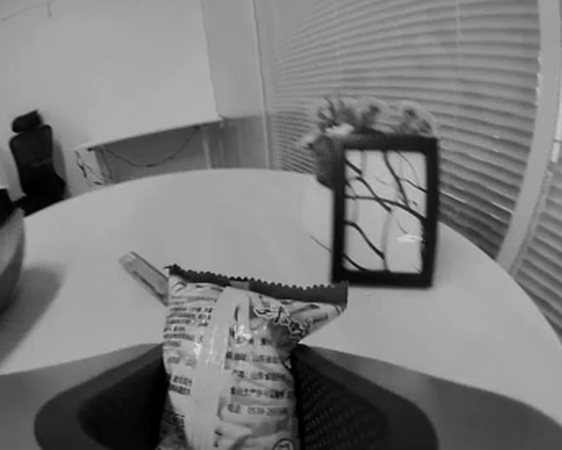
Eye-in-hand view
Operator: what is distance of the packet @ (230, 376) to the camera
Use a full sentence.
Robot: The packet @ (230, 376) lies at roughly 2.9 inches from the camera.
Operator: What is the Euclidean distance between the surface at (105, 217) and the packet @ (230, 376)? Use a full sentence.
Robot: Between the surface at (105, 217) and the packet @ (230, 376), the distance is 19.2 inches.
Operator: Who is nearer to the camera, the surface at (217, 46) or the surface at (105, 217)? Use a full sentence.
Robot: From the camera's viewpoint, the closer of the surface at (217, 46) and the surface at (105, 217) is the surface at (105, 217).
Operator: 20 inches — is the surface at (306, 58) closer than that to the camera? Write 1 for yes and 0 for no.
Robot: 0
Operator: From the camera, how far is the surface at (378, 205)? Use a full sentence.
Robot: The z-distance from the camera to the surface at (378, 205) is 9.7 inches.
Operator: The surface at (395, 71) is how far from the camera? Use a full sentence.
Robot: The distance between the lens and the surface at (395, 71) is 19.5 inches.
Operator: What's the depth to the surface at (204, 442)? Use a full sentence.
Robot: The range from the camera to the surface at (204, 442) is 2.6 inches.
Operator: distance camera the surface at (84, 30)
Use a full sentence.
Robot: The surface at (84, 30) is at a depth of 52.1 inches.
